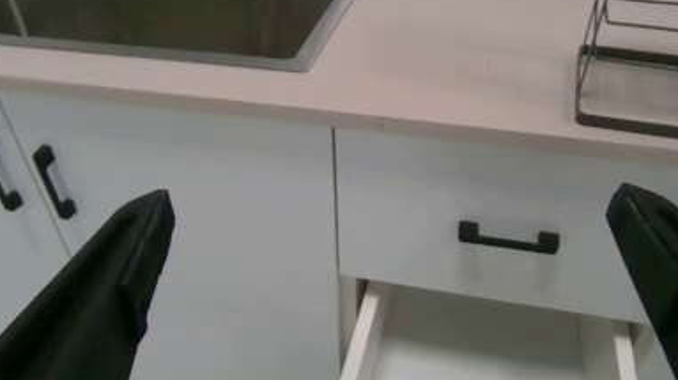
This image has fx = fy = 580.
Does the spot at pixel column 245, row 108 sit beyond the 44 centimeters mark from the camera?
yes
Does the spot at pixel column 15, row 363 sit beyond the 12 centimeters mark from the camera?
no
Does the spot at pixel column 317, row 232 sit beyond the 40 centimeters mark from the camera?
yes
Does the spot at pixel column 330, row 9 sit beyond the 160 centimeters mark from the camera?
no
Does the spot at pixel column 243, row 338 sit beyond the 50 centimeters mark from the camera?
yes
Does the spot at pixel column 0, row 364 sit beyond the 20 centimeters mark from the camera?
no
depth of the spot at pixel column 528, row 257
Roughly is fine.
~62 centimeters
